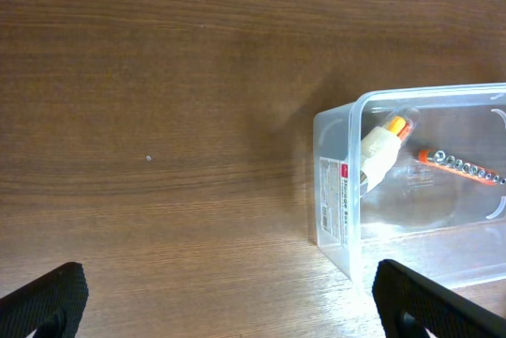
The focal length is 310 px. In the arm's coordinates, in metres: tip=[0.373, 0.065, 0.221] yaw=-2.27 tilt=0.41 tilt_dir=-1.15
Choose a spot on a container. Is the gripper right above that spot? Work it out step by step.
Container: at (436, 221)
Where the gripper would land: (190, 182)
Error right in the image: about 0.319 m
Error up in the image: about -0.057 m
Image right, in the arm's axes = (cos(yaw), sin(yaw)) = (cos(-2.27), sin(-2.27)) = (-0.644, -0.765)
Image up, in the arm's axes = (-sin(yaw), cos(yaw)) = (0.765, -0.644)
Move = error right * image right + error up * image up = 0.319 * (-0.644, -0.765) + (-0.057) * (0.765, -0.644) = (-0.249, -0.207) m
Goal = tip + move = (0.373, 0.065) + (-0.249, -0.207) = (0.124, -0.142) m
Distance to move = sqrt((-0.249)^2 + (-0.207)^2) = 0.324 m
Lined up (within 0.02 m)? 0.324 >= 0.02, so no
